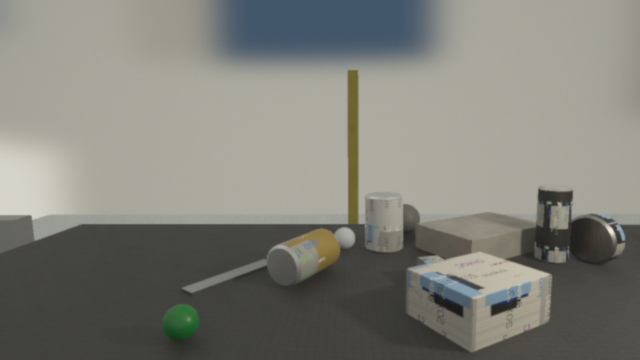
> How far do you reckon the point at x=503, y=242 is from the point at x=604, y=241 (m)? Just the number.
0.154
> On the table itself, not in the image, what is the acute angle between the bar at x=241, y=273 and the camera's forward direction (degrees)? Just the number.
40
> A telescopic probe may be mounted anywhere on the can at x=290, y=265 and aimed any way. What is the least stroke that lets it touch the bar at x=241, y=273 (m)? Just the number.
0.047
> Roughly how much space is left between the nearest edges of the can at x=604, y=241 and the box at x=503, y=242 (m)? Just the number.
0.043
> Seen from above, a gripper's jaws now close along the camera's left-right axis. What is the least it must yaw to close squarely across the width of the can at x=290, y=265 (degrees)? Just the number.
33
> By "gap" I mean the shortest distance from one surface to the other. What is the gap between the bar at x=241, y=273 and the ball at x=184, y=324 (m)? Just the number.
0.100
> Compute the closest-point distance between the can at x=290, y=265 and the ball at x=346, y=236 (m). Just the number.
0.077
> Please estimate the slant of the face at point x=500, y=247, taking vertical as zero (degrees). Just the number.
0
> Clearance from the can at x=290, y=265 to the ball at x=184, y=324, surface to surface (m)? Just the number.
0.157
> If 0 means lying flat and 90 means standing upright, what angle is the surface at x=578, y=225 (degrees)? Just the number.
89
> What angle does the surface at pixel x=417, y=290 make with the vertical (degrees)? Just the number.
0
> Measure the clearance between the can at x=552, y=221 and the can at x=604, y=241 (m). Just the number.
0.008
